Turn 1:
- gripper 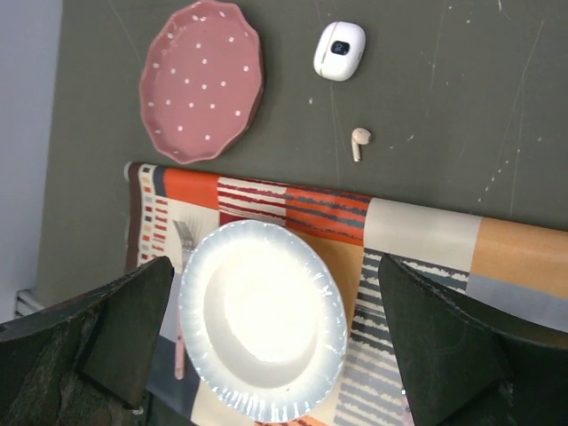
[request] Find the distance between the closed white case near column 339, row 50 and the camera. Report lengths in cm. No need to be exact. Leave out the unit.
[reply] 33
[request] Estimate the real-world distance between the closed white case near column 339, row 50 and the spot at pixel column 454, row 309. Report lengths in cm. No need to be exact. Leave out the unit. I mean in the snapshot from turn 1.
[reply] 30
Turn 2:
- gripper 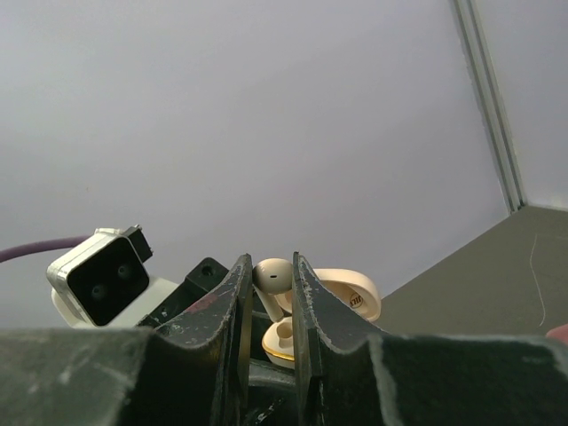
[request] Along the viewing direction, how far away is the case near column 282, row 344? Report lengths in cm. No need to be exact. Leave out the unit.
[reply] 16
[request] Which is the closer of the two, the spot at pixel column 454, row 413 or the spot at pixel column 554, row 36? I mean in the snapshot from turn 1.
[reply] spot at pixel column 454, row 413
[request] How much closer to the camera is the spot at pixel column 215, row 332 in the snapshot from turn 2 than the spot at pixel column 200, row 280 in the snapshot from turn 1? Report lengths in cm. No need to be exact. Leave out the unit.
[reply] 33
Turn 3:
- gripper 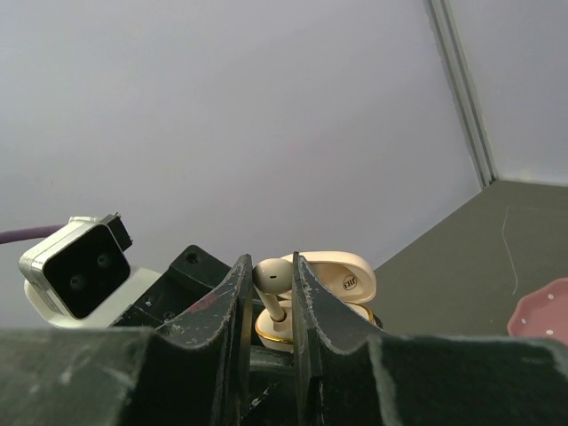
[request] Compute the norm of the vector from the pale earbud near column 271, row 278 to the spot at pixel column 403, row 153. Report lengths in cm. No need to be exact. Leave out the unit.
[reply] 64
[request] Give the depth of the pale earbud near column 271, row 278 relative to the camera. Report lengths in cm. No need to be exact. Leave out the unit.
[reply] 15
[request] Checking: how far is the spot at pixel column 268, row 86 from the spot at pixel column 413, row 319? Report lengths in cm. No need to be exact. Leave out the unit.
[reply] 44
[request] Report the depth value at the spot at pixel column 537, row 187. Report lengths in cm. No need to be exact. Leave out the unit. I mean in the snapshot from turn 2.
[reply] 73
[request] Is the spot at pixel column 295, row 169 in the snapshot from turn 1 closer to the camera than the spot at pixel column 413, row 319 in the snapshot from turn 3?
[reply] yes
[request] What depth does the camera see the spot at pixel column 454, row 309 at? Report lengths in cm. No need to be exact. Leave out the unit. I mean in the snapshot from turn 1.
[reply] 9
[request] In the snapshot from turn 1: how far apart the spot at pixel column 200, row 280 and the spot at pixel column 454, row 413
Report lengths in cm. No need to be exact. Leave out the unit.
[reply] 35
